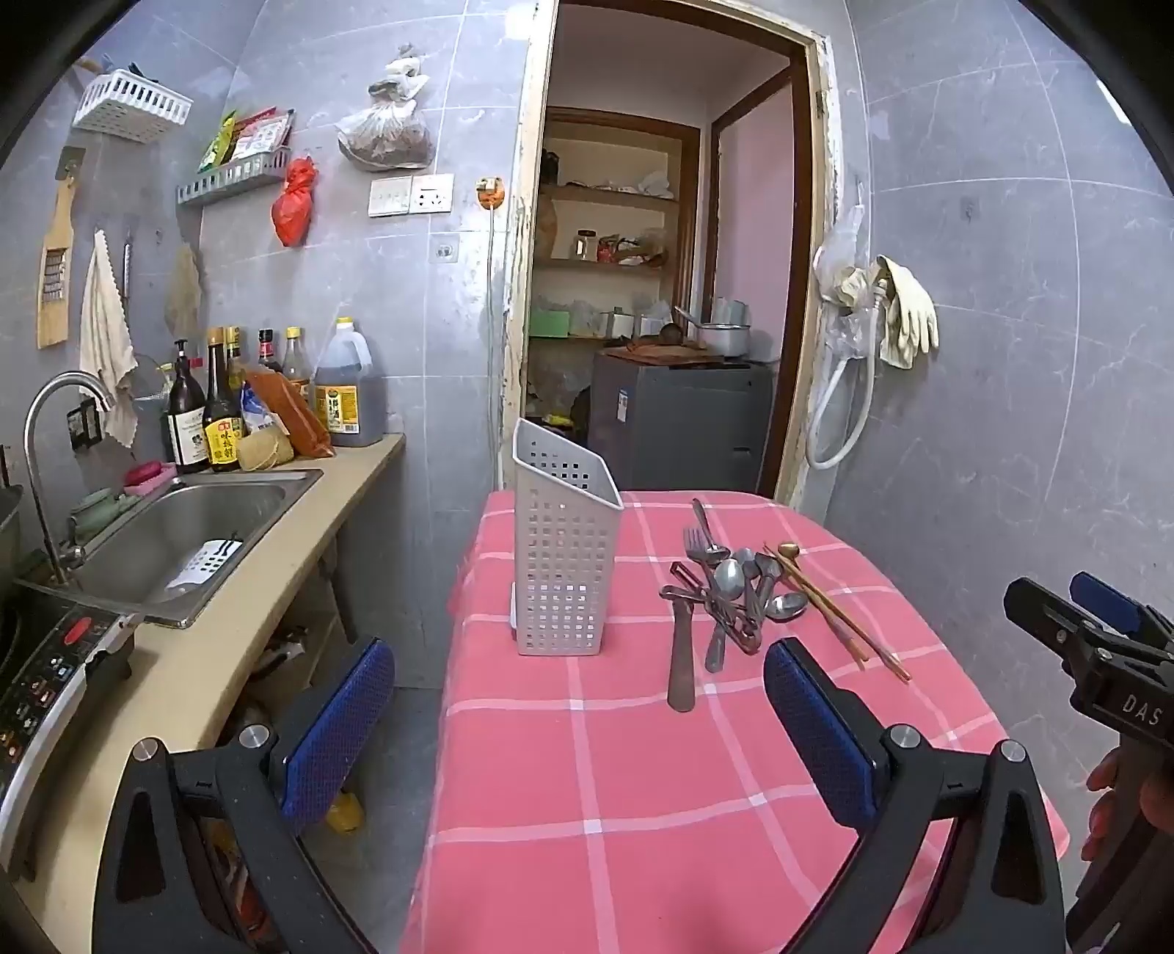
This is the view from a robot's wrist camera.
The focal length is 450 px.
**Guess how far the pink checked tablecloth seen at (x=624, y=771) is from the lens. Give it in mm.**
Its depth is about 247 mm.

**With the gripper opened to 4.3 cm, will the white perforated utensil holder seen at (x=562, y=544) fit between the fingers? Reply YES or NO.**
NO

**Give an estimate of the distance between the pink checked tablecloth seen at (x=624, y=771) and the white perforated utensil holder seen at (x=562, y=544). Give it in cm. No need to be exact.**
The distance is about 16 cm.

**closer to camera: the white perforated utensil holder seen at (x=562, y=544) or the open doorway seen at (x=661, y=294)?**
The white perforated utensil holder is closest.

